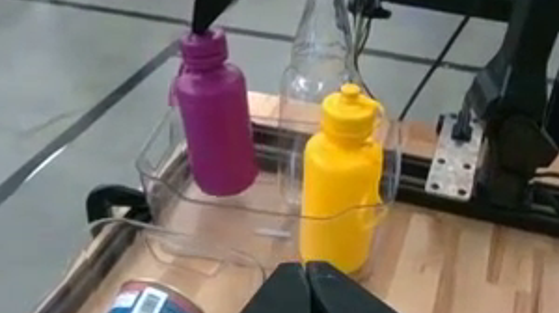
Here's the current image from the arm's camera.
> If the arm must grab whichever item is horizontally nearer the left edge of the image, which does it take, the cap at (x=347, y=108) or the pink bottle at (x=211, y=81)?
the pink bottle
> A point further along the ray from the cap at (x=347, y=108) past the pink bottle at (x=211, y=81) lies on which side of the pink bottle at (x=211, y=81), left or right?
left
